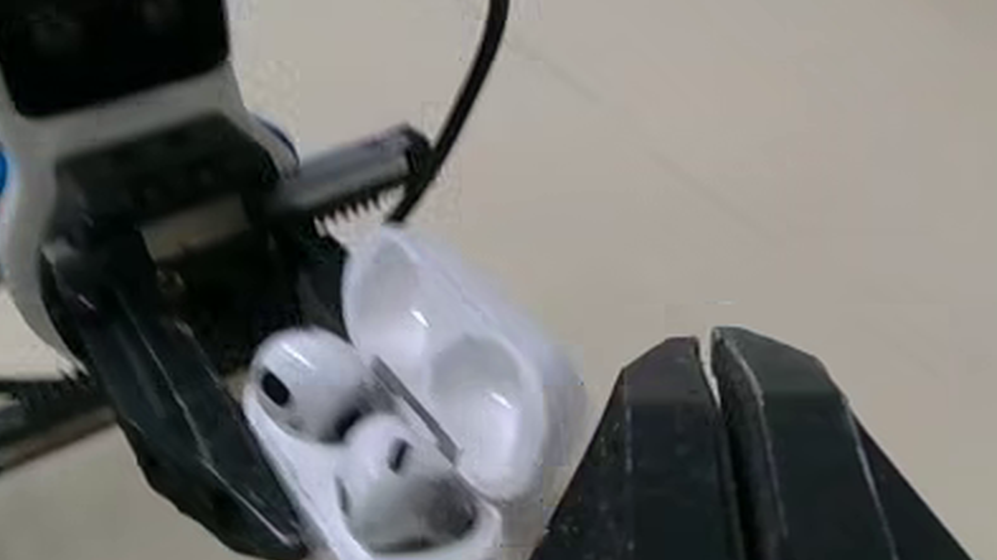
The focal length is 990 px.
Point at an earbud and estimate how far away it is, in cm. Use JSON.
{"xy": [310, 378], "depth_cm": 15.7}
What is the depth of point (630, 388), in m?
0.080
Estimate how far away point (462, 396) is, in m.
0.148
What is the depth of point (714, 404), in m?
0.078
